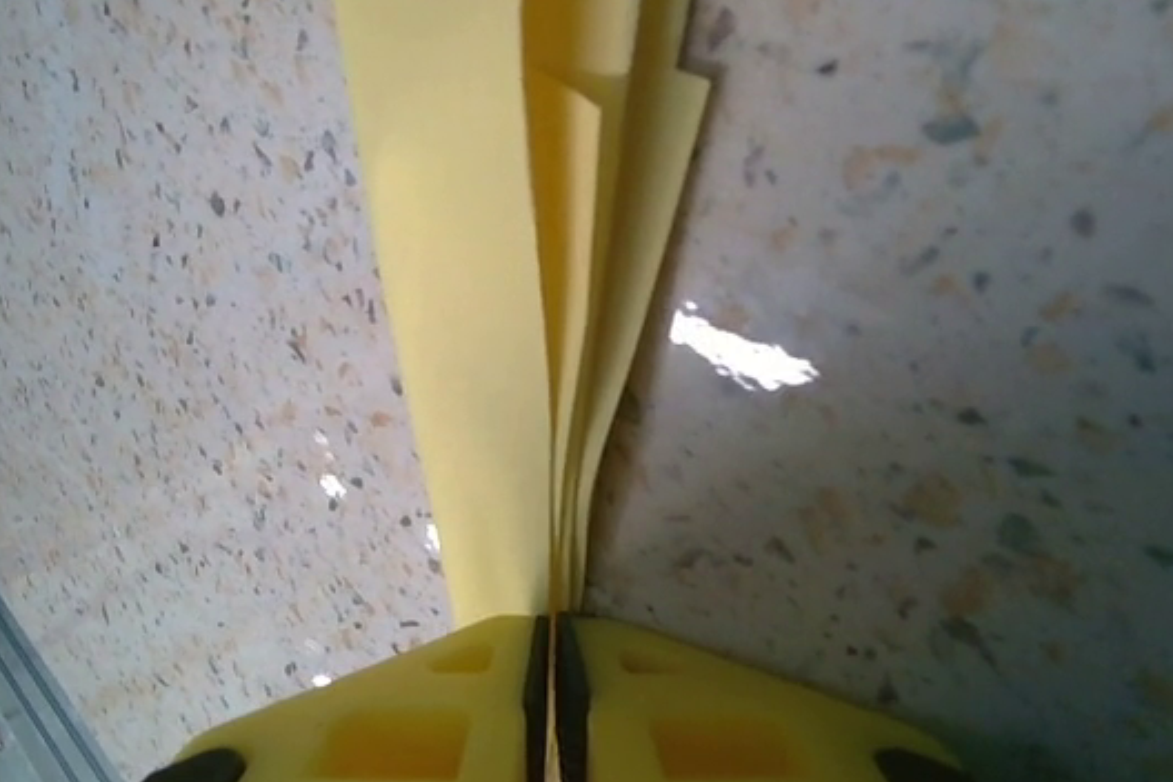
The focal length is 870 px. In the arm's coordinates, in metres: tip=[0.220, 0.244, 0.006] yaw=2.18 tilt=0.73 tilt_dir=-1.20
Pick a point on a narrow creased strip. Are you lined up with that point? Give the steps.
Narrow creased strip: at (474, 127)
Where the gripper would land if lowered straight down: (568, 649)
Offset right in the image: about -0.007 m
Offset up in the image: about 0.055 m
Image right, in the arm's axes = (cos(yaw), sin(yaw)) = (cos(2.18), sin(2.18)) = (-0.572, 0.820)
Image up, in the arm's axes = (-sin(yaw), cos(yaw)) = (-0.820, -0.572)
Move = offset right * image right + offset up * image up = -0.007 * (-0.572, 0.820) + 0.055 * (-0.820, -0.572) = (-0.041, -0.037) m
Target = tip + move = (0.220, 0.244) + (-0.041, -0.037) = (0.179, 0.207) m
Length of the move = sqrt((-0.041)^2 + (-0.037)^2) = 0.055 m
Lined up (within 0.02 m)? 0.055 >= 0.02, so no
